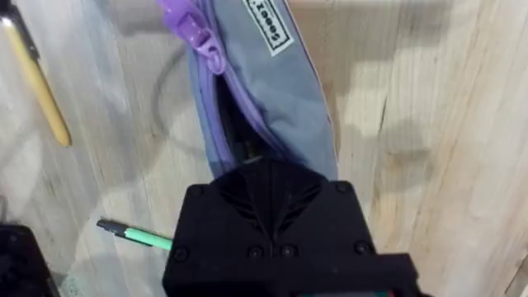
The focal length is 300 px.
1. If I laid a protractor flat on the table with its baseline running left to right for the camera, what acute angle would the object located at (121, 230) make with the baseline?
18°.
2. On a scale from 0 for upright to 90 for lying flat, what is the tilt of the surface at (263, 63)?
44°.
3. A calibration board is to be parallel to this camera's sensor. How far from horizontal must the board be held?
26°.
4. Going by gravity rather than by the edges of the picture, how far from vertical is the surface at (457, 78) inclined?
90°.
